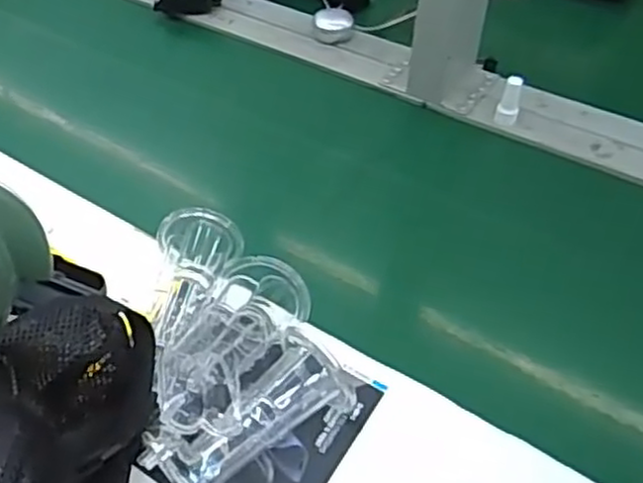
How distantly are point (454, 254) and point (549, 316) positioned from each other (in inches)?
5.08

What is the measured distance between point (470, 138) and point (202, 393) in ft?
1.589

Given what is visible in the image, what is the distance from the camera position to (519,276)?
31.67 inches

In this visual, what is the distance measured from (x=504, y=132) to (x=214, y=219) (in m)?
0.336

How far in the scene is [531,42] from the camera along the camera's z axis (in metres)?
1.469

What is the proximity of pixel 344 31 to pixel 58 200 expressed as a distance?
377 mm

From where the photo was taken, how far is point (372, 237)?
0.932m

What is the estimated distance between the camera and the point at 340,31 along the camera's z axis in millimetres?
832

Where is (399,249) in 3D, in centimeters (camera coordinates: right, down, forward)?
(8.9, 0.8, 91.4)

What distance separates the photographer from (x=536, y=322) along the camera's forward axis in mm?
789

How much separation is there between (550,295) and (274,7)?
456 millimetres

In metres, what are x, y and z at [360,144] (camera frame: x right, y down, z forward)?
(0.045, -0.120, 0.916)

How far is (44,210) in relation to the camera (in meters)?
0.651

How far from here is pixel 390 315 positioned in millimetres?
908

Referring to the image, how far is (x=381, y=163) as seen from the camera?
909mm

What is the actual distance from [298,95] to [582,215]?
1.236ft

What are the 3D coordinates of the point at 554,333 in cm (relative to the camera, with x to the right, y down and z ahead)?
(22.4, 8.7, 77.2)

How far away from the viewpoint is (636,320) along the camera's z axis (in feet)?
2.262
